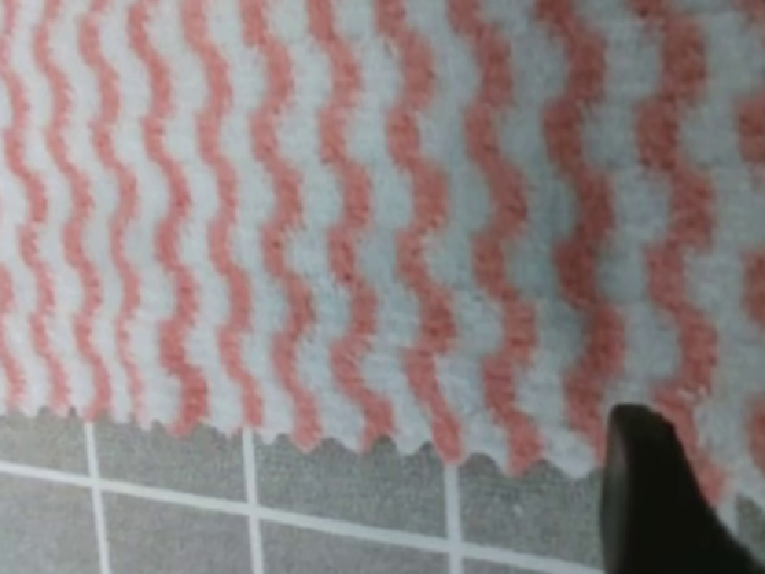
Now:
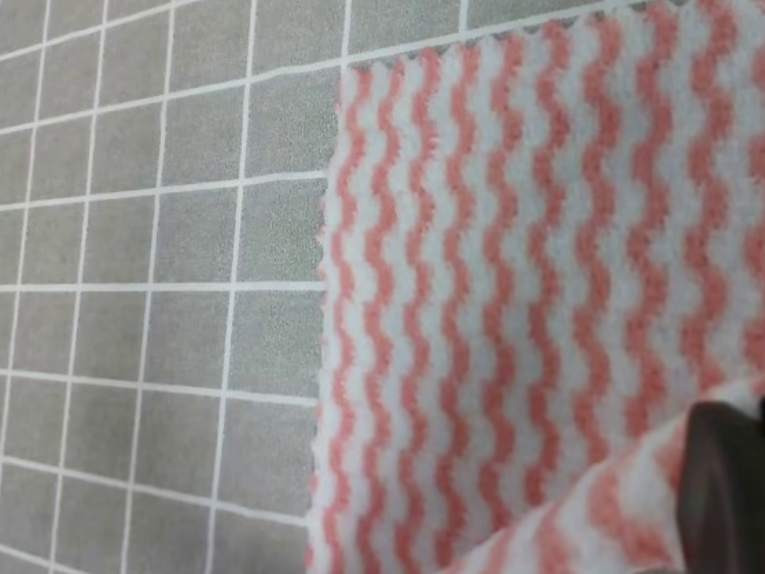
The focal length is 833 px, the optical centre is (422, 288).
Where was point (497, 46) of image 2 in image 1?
out of view
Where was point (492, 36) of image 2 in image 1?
out of view
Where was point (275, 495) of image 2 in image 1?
out of view
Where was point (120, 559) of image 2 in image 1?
out of view
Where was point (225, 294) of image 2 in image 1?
out of view
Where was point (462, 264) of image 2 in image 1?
out of view
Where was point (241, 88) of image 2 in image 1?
out of view
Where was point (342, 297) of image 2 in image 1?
out of view
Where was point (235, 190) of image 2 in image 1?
out of view
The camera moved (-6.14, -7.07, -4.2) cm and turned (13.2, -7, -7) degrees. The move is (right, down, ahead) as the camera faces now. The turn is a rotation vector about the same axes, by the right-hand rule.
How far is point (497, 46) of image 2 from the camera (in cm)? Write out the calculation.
Match in image 1: out of view, so can't triangulate
Depth by eye ≈ 24.9 cm
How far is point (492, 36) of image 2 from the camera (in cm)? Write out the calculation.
Match in image 1: out of view, so can't triangulate
Depth by eye ≈ 25.2 cm
